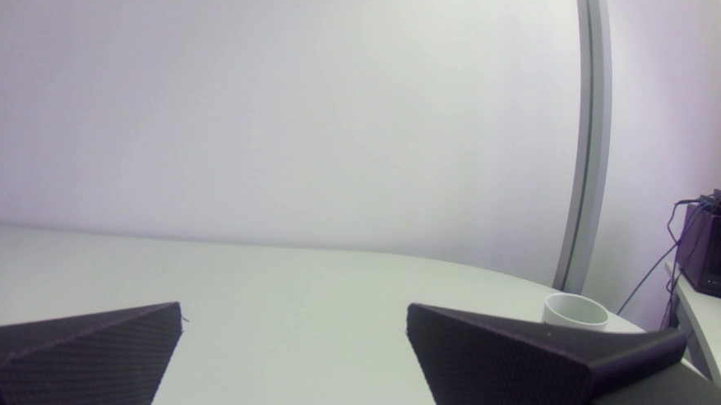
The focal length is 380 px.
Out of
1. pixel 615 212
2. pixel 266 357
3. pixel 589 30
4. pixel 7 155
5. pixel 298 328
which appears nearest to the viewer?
pixel 266 357

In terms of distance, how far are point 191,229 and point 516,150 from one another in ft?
2.540

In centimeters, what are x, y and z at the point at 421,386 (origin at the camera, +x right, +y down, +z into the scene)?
(7.0, 19.2, 36.2)

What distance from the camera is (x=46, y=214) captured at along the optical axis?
689 mm

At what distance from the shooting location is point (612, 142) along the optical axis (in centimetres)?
90.0

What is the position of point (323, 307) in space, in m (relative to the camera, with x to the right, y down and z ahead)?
(-0.051, 0.151, 0.526)

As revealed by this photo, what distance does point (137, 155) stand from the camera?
0.711m

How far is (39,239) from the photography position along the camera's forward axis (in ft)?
2.009

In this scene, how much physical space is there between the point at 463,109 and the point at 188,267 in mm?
655

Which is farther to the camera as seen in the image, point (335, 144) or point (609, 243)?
point (609, 243)

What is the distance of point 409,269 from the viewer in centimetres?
71.9

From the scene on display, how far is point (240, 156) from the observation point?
0.752 metres

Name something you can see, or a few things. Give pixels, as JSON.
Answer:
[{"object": "cup", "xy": [574, 311]}]

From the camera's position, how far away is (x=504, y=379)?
0.223 ft

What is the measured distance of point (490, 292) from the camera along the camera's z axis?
0.633m

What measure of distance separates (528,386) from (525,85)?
0.908 m

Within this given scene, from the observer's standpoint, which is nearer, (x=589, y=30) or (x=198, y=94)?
(x=589, y=30)

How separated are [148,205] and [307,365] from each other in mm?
568
